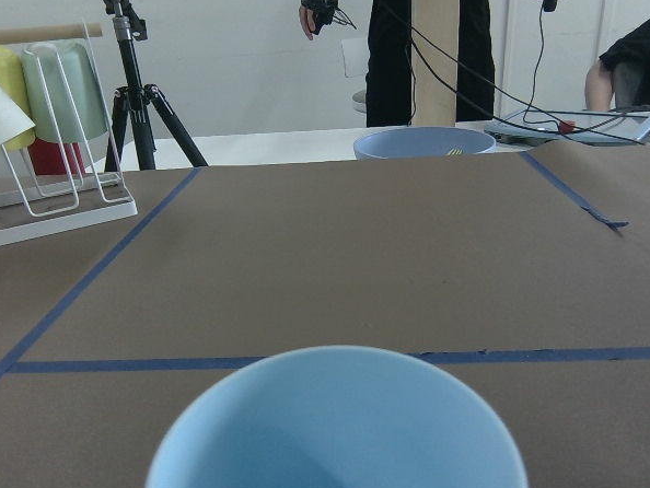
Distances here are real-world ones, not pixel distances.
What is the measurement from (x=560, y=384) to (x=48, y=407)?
0.254 metres

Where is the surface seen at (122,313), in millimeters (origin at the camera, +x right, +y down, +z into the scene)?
(-133, 46, 334)

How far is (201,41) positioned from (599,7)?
1754 mm

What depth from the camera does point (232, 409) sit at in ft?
0.525

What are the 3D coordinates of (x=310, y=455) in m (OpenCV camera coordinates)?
(-0.005, 0.073, 0.175)

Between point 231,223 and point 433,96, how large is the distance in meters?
0.824

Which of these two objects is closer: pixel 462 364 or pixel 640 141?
pixel 462 364

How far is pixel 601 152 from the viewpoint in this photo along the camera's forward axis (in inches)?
23.29

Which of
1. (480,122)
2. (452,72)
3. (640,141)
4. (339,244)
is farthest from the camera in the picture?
(480,122)

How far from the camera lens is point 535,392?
24.1 cm

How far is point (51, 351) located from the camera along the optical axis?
0.299m

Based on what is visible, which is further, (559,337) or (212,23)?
(212,23)

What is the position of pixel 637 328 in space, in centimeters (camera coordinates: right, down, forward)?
(17.4, 4.7, 28.1)

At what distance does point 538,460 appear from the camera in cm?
20.6

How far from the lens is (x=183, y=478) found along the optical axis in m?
0.142

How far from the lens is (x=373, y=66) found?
4.863 feet

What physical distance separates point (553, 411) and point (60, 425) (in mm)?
231

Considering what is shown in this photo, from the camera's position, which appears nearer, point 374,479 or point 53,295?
point 374,479

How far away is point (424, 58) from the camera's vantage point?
44.29 inches

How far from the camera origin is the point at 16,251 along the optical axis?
441mm

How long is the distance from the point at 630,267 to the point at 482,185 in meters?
0.195

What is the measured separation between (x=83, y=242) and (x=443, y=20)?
0.933 meters

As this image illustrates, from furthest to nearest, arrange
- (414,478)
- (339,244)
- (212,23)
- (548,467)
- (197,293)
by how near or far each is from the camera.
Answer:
(212,23) → (339,244) → (197,293) → (548,467) → (414,478)
